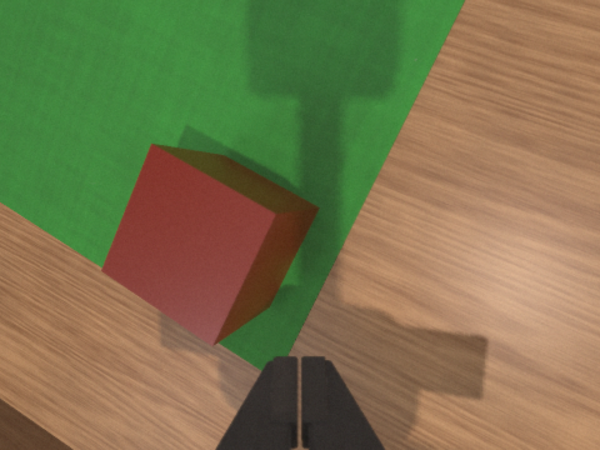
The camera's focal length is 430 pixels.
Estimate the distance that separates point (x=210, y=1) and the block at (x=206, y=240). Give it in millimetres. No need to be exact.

My estimate is 120 mm.

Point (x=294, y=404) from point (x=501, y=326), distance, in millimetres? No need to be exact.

It's about 96 mm.

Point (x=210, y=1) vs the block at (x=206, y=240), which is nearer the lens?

The block at (x=206, y=240), I think.

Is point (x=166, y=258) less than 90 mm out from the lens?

no

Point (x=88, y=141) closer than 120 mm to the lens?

no

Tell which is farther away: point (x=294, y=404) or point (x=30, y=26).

Point (x=30, y=26) is deeper.

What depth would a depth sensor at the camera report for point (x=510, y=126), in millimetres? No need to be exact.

Somewhere near 164 mm.

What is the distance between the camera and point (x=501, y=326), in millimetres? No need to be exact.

Somewhere near 171 mm.

